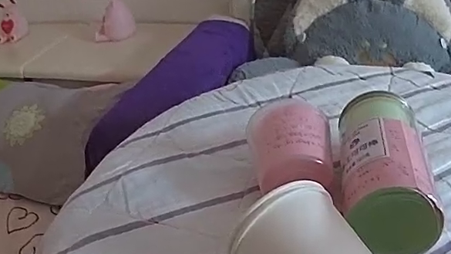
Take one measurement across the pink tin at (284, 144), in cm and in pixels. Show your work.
Physical size ~ 6.1 cm
Opposite edges: (249, 147), (331, 142)
Size in the image = sqrt((331 - 249)**2 + (147 - 142)**2) = 82 px
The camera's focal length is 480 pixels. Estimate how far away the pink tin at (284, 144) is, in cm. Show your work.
Distance from the camera = focal length * physical size / size in the image = 480 * 6.1 / 82 = 35.7 cm
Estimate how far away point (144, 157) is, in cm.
40.2
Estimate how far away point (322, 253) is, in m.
0.240
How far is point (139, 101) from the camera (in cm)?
79.0
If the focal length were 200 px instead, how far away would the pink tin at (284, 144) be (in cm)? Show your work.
Distance from the camera = focal length * physical size / size in the image = 200 * 6.1 / 82 = 14.9 cm
